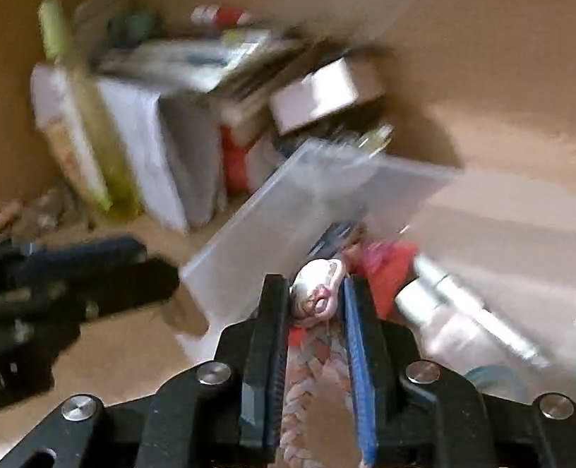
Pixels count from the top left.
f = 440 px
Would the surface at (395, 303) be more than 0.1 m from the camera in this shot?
Yes
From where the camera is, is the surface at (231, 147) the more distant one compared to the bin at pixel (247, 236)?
Yes
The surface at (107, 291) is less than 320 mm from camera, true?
Yes
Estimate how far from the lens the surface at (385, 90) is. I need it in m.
Approximately 0.372 m
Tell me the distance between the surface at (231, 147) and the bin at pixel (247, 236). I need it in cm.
Approximately 12.9 cm
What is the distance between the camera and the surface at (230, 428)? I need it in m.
Approximately 0.071 m
